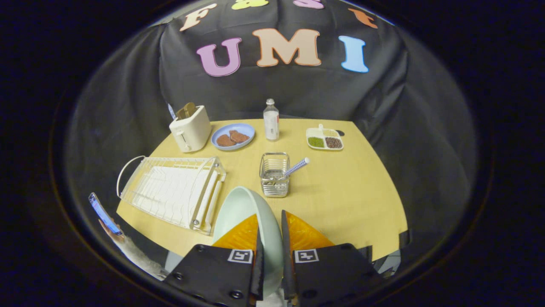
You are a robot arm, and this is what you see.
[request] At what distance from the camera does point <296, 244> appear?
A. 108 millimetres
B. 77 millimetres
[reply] B. 77 millimetres
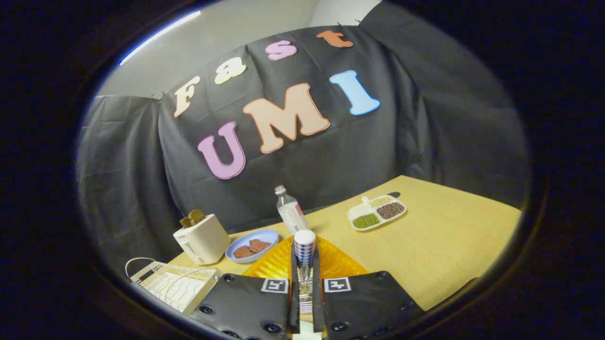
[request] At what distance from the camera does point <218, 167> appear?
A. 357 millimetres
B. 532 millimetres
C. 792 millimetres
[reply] C. 792 millimetres
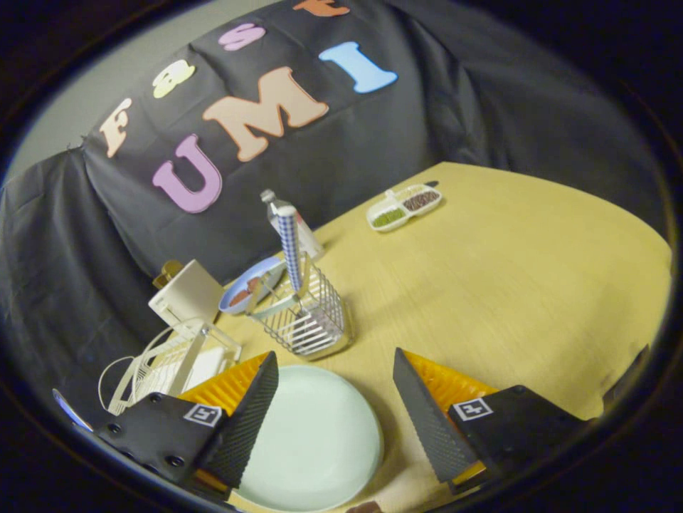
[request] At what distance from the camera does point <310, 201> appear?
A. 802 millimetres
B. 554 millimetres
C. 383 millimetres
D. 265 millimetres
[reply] A. 802 millimetres
